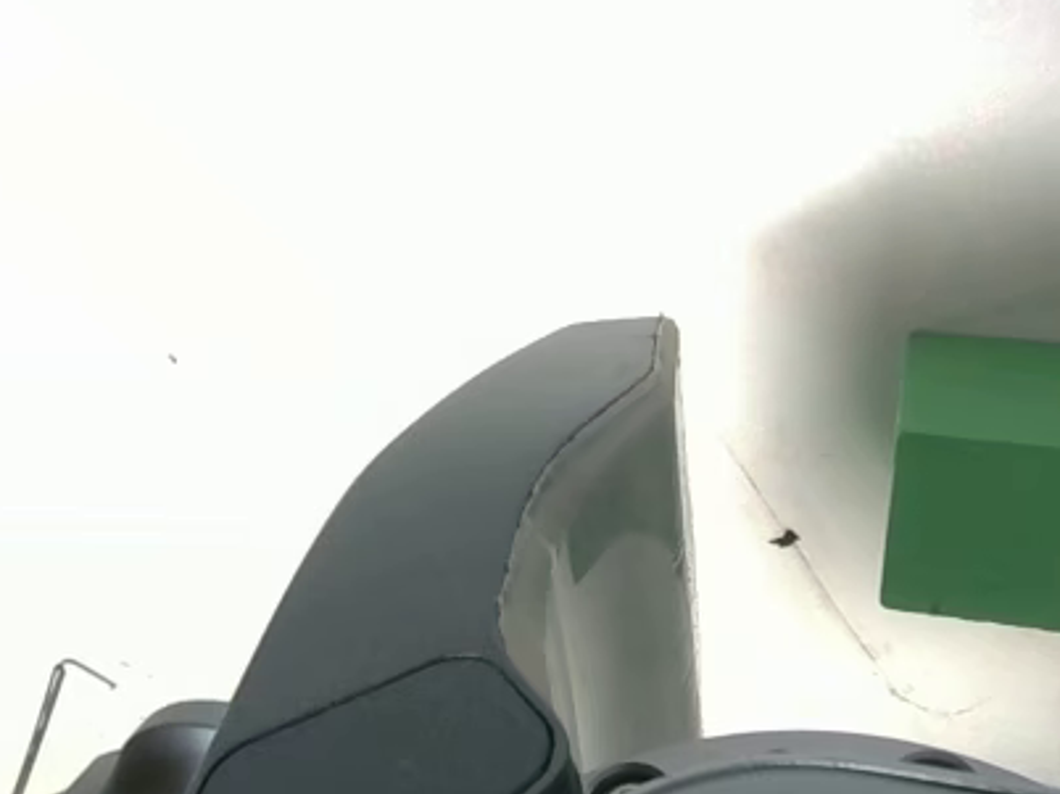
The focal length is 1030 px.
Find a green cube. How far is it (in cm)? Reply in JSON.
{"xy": [1016, 433], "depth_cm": 17.4}
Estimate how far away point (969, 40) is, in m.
0.18
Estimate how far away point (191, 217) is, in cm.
23.6
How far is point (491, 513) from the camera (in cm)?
8.6
